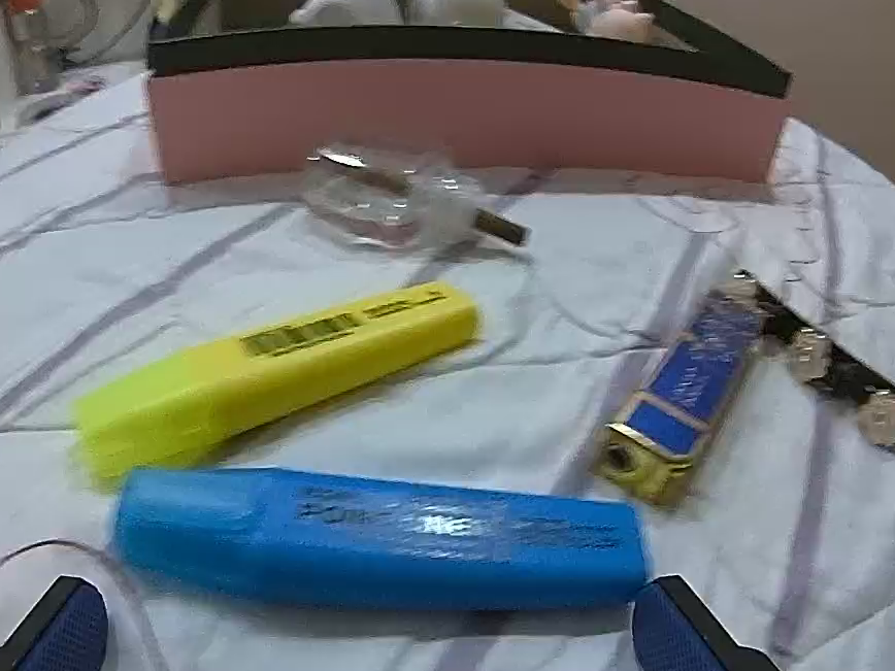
| width of the blue marker at (278,536) in scene | 2 cm |
| the blue marker at (278,536) camera range | 11 cm |
| distance from camera to the yellow highlighter | 13 cm |
